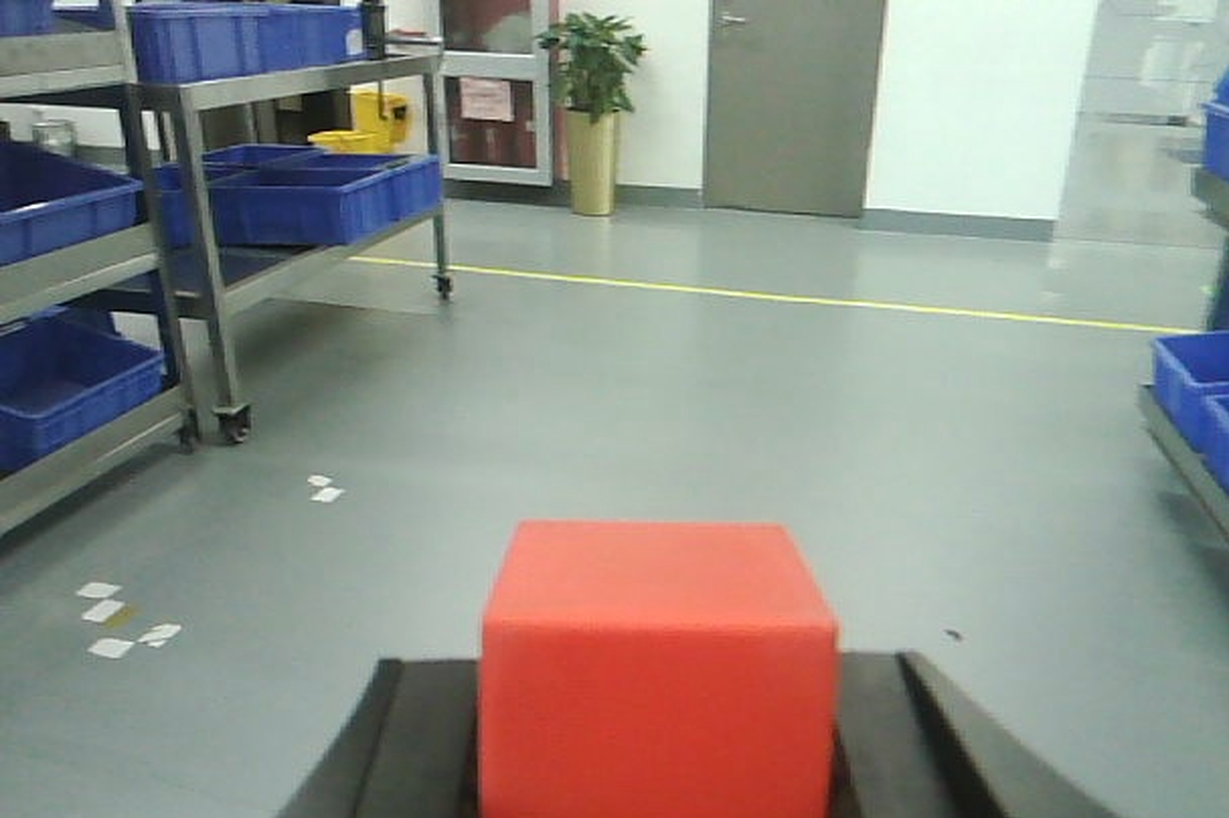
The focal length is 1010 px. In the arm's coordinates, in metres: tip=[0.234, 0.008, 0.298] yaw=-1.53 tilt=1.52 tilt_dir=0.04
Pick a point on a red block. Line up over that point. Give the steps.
Red block: at (659, 760)
Where the gripper would land: (643, 704)
Gap right in the picture ≈ 0.001 m
Gap up in the picture ≈ -0.024 m
Picture right, in the arm's axes = (cos(yaw), sin(yaw)) = (cos(-1.53), sin(-1.53)) = (0.041, -0.999)
Picture up, in the arm's axes = (-sin(yaw), cos(yaw)) = (0.999, 0.041)
Move = gap right × picture right + gap up × picture up = 0.001 × (0.041, -0.999) + (-0.024) × (0.999, 0.041) = (-0.024, -0.002) m
Target = tip + move = (0.234, 0.008) + (-0.024, -0.002) = (0.210, 0.006) m
Distance to move = √((-0.024)² + (-0.002)²) = 0.024 m
Lined up before the move (within 0.02 m)? 0.024 ≥ 0.02, so no
